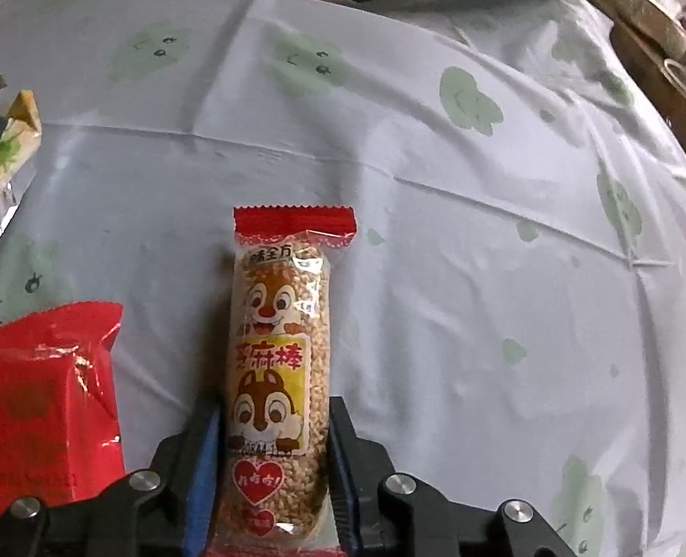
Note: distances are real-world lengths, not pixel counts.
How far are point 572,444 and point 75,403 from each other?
7.44 inches

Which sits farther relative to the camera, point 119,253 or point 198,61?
point 198,61

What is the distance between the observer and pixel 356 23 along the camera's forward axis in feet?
0.778

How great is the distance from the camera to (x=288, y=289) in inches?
4.47

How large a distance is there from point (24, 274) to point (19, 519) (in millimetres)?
103

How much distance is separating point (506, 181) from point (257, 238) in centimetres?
14.0

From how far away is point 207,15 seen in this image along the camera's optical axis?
0.210 meters

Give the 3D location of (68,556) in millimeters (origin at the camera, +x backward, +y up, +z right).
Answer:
(-49, -54, -51)

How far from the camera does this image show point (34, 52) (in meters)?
0.168

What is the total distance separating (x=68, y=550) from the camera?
5.0 centimetres

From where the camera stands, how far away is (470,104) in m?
0.222

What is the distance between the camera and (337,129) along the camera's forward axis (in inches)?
7.17

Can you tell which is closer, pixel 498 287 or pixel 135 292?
pixel 135 292

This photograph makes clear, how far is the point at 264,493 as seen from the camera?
8.9 cm

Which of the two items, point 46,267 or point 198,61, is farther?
point 198,61

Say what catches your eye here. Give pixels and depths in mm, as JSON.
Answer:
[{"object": "squirrel bar", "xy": [280, 367], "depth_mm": 103}]

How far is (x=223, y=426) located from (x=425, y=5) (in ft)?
2.414

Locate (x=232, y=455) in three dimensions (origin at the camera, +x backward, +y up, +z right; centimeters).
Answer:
(-9.5, -4.7, -2.8)
